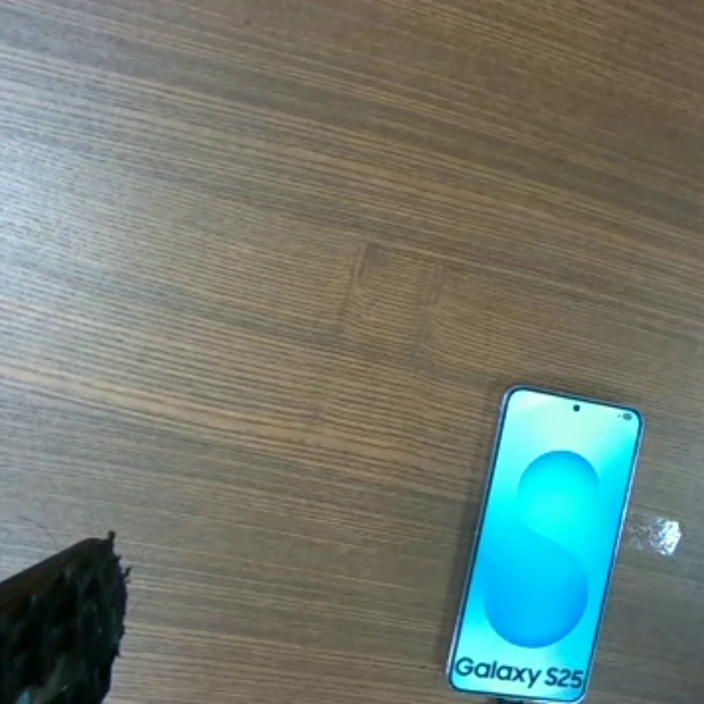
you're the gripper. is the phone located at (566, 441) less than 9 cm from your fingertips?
no

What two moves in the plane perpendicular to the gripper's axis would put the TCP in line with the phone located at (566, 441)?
right by 6.2 cm, down by 9.8 cm

